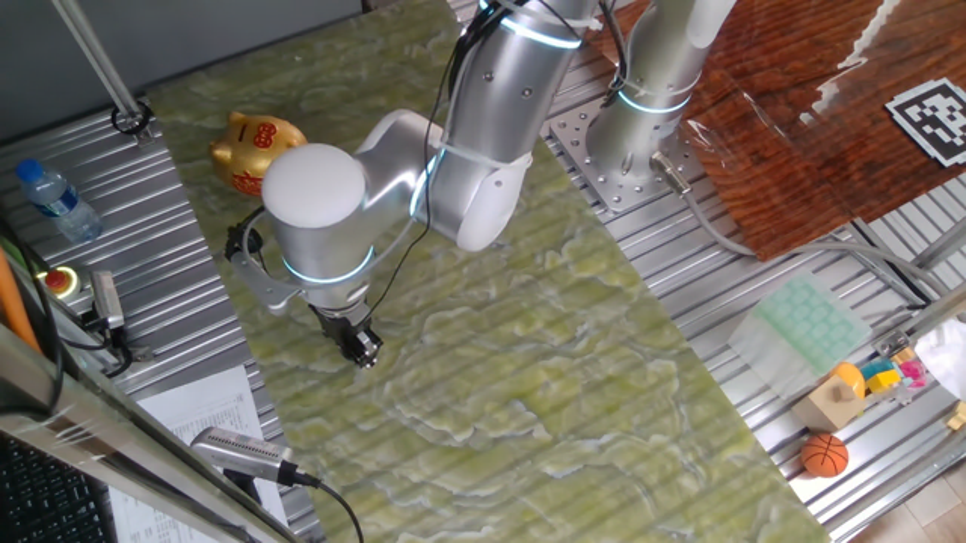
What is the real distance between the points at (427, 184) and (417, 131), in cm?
5.9
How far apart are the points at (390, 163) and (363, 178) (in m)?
0.04
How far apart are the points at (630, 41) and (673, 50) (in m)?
0.08
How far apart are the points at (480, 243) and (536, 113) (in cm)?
14.7
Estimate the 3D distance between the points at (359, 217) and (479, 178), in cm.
12.3
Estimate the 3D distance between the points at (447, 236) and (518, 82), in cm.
18.1
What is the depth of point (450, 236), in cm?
72.2
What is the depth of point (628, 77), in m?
1.06
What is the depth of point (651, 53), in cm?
99.5
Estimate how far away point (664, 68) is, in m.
1.00
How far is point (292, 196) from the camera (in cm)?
61.5
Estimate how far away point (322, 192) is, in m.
0.62
